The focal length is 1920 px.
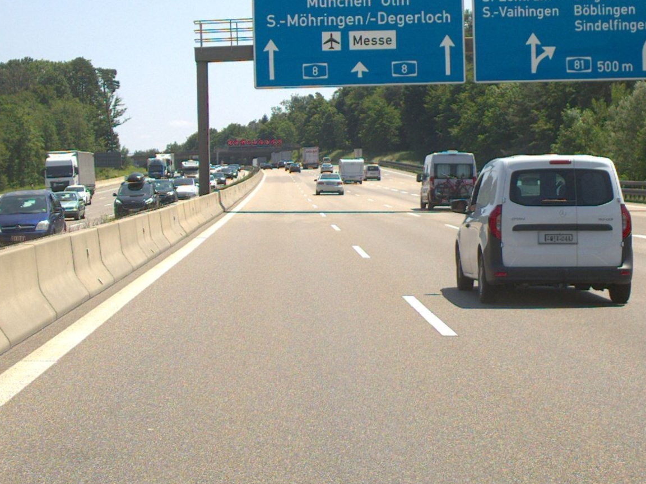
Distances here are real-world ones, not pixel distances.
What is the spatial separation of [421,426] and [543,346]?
18.3 ft

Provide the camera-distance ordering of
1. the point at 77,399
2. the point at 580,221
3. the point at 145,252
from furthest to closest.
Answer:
the point at 145,252 > the point at 580,221 > the point at 77,399

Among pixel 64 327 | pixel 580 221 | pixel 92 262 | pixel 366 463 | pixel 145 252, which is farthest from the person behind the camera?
pixel 145 252

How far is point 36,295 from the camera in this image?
1878cm

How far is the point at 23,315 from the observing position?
17.5 meters

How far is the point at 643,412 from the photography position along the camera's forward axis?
40.9 ft

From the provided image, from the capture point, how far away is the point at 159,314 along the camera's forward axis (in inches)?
821

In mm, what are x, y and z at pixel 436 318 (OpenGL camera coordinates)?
(1190, -797, -20182)

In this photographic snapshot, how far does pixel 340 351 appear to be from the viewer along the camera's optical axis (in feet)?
54.9

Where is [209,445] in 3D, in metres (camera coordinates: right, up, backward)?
(-0.64, -1.14, -10.88)

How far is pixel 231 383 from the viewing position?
1414 centimetres

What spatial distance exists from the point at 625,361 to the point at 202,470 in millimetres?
6635

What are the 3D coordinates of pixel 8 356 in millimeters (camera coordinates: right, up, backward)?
(-2619, -947, -15953)

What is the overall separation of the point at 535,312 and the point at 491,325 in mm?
2065

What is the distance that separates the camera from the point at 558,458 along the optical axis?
10430mm

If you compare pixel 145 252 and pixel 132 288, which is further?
pixel 145 252

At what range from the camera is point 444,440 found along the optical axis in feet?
36.3

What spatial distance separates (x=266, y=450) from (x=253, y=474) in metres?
0.78

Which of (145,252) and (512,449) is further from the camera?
(145,252)

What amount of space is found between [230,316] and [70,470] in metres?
10.7

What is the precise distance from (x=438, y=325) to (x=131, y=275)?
8.98 meters

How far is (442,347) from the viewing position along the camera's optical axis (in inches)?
674

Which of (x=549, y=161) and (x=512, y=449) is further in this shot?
(x=549, y=161)
